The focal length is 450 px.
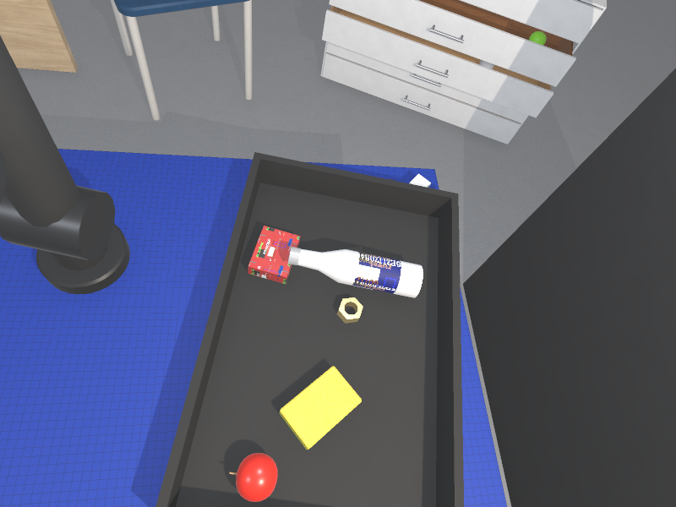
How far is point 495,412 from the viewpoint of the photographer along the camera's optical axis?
1.383 m

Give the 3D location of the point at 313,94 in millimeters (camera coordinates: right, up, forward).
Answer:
(-109, 694, 1949)

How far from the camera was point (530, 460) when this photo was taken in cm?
120.6

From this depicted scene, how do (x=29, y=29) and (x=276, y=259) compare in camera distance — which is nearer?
(x=276, y=259)

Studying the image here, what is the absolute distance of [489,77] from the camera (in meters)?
1.637

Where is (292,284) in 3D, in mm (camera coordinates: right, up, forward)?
(-81, -55, 803)

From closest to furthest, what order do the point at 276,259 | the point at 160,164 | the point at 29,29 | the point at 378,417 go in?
the point at 378,417, the point at 276,259, the point at 160,164, the point at 29,29

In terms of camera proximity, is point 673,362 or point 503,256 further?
point 503,256

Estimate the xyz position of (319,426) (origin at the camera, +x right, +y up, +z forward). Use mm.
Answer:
(-27, -258, 667)

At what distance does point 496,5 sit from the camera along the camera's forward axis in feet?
5.022

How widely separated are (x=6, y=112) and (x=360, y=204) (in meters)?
0.597

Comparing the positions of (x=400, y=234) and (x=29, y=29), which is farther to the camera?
(x=29, y=29)

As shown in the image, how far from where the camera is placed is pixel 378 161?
5.994 ft

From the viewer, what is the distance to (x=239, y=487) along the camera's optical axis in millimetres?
599

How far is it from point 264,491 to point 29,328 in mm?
443

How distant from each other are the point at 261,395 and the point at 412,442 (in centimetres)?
25.1

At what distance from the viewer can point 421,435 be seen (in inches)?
28.15

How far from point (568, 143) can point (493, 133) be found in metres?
0.400

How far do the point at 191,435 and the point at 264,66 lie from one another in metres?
1.735

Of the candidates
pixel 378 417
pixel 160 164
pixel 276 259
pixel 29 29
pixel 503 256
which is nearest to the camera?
pixel 378 417

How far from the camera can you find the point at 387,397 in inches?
28.93

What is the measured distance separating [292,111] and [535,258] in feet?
3.823

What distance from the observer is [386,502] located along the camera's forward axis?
66.2 centimetres
